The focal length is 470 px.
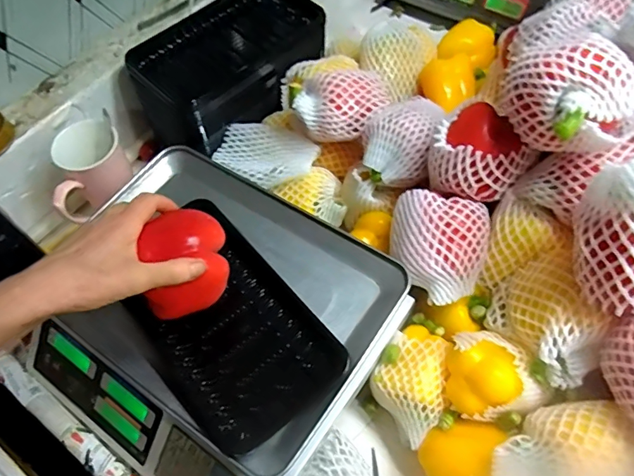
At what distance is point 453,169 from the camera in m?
0.476

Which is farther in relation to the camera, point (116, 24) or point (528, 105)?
point (116, 24)

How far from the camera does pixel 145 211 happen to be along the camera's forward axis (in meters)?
0.401

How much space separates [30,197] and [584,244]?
0.645 metres

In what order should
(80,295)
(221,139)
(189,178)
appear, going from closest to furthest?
(80,295) < (189,178) < (221,139)

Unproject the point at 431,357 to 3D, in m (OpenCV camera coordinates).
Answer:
(0.112, 0.119, 0.457)

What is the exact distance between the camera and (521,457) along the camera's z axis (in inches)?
15.05

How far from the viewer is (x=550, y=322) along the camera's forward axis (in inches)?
16.09

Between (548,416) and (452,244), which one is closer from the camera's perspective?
(548,416)

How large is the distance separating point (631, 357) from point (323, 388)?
241 millimetres

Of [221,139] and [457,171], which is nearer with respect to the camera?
[457,171]

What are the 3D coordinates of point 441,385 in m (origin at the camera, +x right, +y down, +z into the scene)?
(0.120, 0.144, 0.450)

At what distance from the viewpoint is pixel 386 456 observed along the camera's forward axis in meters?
0.488

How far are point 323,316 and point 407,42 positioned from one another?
40.1 cm

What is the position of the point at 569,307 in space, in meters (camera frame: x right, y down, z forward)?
(0.212, 0.060, 0.403)

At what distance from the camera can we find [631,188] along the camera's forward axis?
341 mm

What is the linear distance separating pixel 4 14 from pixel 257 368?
51.2 cm

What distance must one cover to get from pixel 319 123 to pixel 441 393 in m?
0.323

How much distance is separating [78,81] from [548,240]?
0.598m

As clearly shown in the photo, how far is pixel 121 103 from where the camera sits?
2.169 ft

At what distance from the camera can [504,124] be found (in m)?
0.467

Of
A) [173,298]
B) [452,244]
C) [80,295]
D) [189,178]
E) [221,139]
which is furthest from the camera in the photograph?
[221,139]

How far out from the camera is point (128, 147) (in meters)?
0.705
